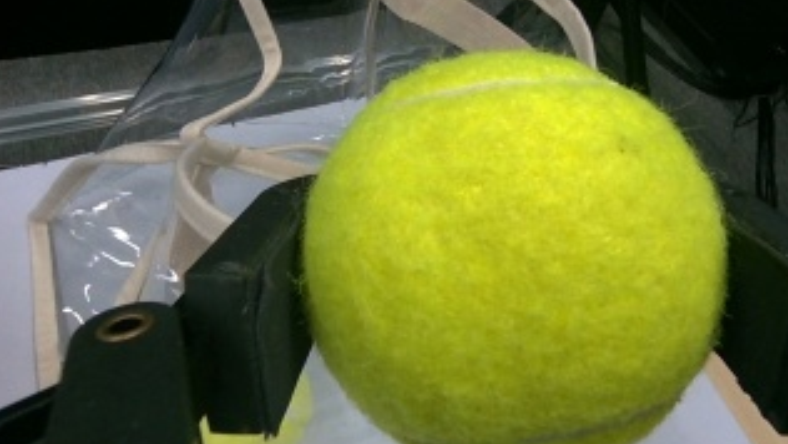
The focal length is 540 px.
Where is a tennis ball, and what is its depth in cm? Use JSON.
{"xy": [512, 240], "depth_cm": 6.6}
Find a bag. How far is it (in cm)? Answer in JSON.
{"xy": [407, 6], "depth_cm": 29.4}
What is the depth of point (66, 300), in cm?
32.5
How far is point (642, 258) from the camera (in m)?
0.068
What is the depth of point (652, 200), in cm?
7.0
